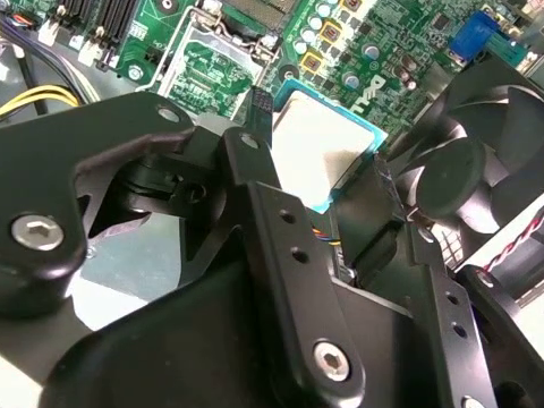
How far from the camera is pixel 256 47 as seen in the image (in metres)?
0.248

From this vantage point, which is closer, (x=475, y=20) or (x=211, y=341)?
(x=211, y=341)

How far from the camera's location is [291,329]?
67 mm

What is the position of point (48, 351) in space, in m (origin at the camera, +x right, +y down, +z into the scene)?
(-0.032, 0.021, 0.063)

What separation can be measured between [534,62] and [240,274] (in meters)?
0.211

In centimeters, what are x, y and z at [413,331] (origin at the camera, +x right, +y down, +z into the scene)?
(3.0, 2.7, 9.2)

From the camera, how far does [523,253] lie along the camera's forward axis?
0.492ft

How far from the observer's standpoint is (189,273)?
0.348 feet

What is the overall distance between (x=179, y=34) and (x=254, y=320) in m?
0.211

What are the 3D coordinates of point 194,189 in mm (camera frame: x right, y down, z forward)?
(-19, -3, 113)

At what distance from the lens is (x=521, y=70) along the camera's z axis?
228 mm

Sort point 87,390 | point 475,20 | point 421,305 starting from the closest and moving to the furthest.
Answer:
point 87,390, point 421,305, point 475,20

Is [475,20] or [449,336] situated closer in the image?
[449,336]

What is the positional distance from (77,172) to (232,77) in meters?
0.196

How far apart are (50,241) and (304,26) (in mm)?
211

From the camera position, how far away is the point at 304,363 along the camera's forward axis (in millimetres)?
63

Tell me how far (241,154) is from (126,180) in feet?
0.091

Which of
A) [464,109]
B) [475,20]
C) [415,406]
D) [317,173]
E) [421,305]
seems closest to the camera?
[415,406]

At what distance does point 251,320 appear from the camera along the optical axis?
0.074m

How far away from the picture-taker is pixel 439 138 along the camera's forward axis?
0.223m

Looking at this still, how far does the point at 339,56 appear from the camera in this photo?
10.05 inches

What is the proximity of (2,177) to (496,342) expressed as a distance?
115 millimetres

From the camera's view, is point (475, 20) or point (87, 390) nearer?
point (87, 390)
